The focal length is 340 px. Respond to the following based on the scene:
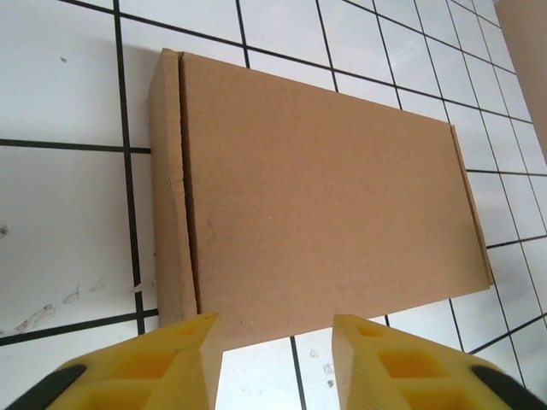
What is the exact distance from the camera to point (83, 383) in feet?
0.19

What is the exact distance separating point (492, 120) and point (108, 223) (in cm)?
56.0

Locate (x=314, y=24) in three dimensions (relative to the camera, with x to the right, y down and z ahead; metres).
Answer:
(0.043, -0.185, 0.341)

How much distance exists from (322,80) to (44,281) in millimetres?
277

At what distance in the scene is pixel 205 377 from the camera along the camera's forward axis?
0.07 metres

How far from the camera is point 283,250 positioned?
0.634 feet

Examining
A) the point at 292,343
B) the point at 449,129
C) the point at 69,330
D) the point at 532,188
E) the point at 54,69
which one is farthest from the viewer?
the point at 532,188

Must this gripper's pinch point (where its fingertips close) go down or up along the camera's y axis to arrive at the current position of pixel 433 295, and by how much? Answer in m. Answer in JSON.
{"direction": "down", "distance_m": 0.034}

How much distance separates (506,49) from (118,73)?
713 mm

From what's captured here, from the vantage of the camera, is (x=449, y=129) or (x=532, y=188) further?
(x=532, y=188)

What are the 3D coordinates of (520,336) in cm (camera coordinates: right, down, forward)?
(29.5, 15.5, 39.8)

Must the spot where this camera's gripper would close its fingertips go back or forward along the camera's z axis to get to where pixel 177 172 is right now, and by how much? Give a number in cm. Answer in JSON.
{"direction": "forward", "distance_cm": 7.9}

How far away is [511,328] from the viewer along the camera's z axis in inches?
15.48

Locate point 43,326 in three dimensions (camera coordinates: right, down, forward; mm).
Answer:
(-113, 59, 165)

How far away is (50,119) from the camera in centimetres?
19.1

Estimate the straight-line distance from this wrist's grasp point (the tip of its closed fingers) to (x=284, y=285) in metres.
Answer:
0.10

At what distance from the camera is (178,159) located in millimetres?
175

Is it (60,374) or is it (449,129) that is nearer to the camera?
(60,374)

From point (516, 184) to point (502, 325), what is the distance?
0.761ft

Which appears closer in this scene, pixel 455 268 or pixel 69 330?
pixel 69 330

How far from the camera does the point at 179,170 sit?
0.569ft

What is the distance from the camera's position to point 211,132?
185 mm

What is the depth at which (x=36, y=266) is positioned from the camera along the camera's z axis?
0.17 m

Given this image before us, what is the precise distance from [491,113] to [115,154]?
553 millimetres

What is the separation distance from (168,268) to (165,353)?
0.11m

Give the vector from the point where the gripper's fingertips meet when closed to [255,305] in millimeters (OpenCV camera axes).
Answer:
(-10, 17, 83)

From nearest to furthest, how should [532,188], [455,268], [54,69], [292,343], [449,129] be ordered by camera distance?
[54,69] < [292,343] < [455,268] < [449,129] < [532,188]
